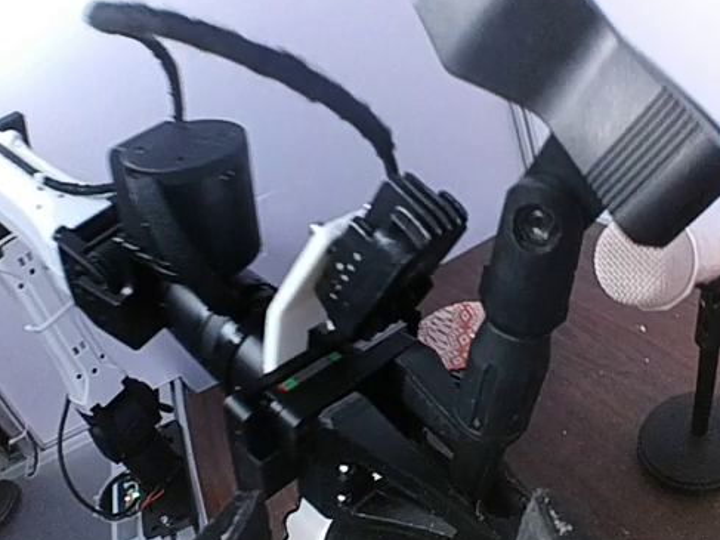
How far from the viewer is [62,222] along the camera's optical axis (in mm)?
279

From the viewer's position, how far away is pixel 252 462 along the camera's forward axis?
0.17 m

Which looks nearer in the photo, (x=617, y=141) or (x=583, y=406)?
(x=617, y=141)

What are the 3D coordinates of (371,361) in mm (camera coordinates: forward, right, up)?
(192, 4, -35)

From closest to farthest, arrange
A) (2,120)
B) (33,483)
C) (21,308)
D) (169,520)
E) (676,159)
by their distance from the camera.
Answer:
(676,159) → (2,120) → (21,308) → (169,520) → (33,483)

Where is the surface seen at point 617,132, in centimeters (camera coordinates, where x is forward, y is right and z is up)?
(8.5, 4.9, 2.6)

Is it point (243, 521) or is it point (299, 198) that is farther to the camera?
point (299, 198)

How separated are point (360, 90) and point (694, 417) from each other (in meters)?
0.63

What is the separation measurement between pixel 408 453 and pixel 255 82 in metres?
0.63

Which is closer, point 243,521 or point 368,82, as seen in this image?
point 243,521

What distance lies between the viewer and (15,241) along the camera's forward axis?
0.40 meters

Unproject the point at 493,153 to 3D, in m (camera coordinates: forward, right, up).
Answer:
(0.873, 0.241, 0.212)

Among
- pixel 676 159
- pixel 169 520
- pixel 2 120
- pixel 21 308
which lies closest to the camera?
pixel 676 159

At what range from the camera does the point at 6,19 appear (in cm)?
50.2

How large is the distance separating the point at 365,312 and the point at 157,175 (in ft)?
0.34

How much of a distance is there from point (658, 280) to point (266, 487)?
0.18 meters

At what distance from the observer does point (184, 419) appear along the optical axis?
2.186ft

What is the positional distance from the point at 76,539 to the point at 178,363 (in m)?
0.33

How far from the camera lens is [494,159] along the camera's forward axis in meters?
0.88

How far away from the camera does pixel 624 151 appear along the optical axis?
0.275 feet

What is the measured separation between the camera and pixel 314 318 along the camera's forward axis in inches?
7.30

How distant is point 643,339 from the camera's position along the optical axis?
0.51 m

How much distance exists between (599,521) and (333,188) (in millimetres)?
596
